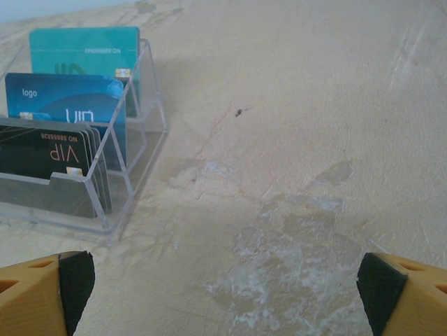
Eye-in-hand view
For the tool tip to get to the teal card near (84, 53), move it nine centimetres left, six centimetres up and thirteen centimetres forward.
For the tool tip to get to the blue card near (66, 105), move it ten centimetres left, three centimetres up and ten centimetres forward.
